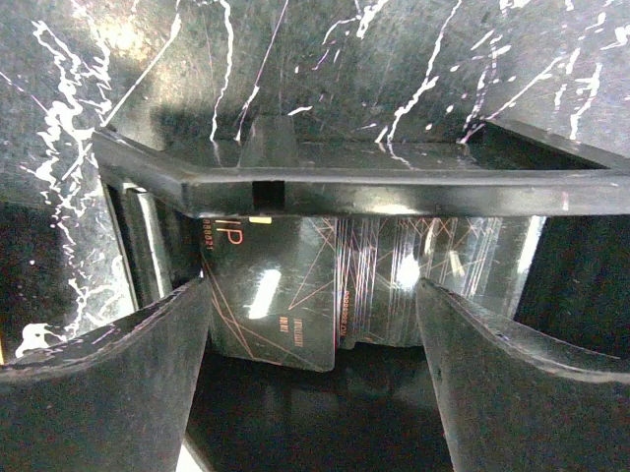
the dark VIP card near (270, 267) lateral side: left
